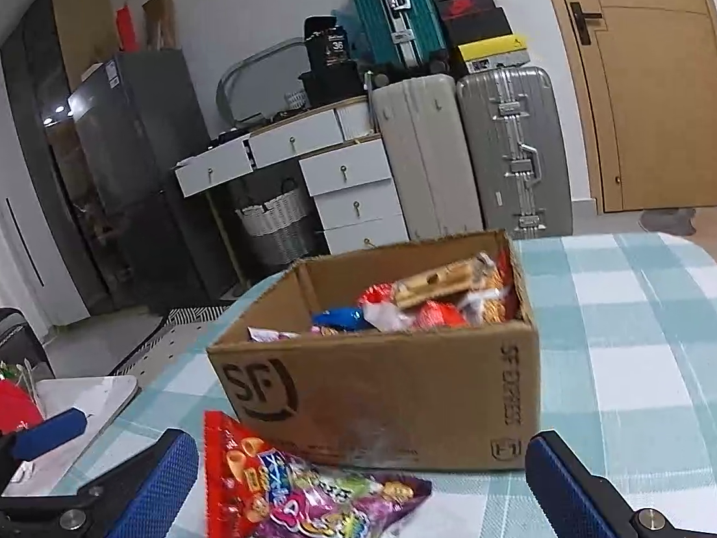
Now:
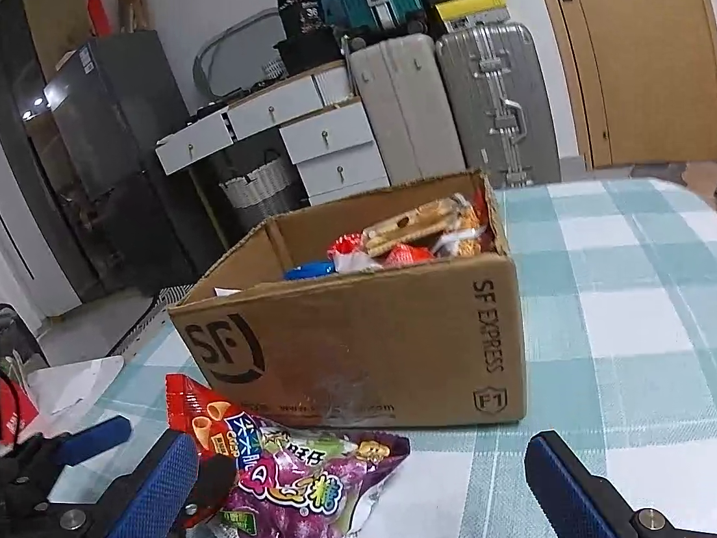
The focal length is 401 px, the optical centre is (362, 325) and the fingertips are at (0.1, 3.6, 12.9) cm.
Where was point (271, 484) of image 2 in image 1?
[302, 518]
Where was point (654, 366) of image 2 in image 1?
[655, 419]
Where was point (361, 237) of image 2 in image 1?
[390, 289]
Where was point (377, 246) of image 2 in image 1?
[406, 299]
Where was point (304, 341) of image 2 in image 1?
[338, 388]
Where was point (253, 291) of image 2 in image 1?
[294, 340]
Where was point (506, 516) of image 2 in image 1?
out of view
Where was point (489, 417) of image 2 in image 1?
[503, 464]
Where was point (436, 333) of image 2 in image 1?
[462, 389]
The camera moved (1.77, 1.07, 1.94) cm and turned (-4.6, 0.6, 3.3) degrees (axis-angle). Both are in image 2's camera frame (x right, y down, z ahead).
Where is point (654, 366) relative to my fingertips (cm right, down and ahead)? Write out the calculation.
In image 1: (655, 419)
Lens distortion: too large to triangulate
Depth by eye ≈ 21.5 cm
Right of the camera ≈ 19.7 cm
Down from the camera ≈ 2.8 cm
Offset = (right, down, depth) - fingertips = (19.7, 2.8, 21.5) - (0.1, 3.6, 12.9) = (19.6, -0.8, 8.6) cm
Would closing now pinch that exact spot? no
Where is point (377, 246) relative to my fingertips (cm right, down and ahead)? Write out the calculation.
In image 1: (406, 299)
Lens distortion: small
Without the rotation = (406, 299) rotated by (4.6, -0.6, -3.3) degrees = (400, 264)
Shift in x = 400 - 377 = 23 px
Pixels from centre = 400 - 362 = 38 px
Depth = (focal length · move right - pixels from centre · move ahead) / shift = (401 · 1.77 - 38 · 1.94) / 23 = (709.77 - 73.72) / 23 = 636.05 / 23 = 27.7 cm
Right of the camera = (x - centre x) · depth / focal length = (377 - 362) · 27.7 / 401 = 1.0 cm
Down from the camera = (y - centre y) · depth / focal length = (246 - 325) · 27.7 / 401 = -5.5 cm
Offset = (right, down, depth) - fingertips = (1.0, -5.5, 27.7) - (0.1, 3.6, 12.9) = (0.9, -9.1, 14.8) cm
Would closing now pinch that exact spot? no
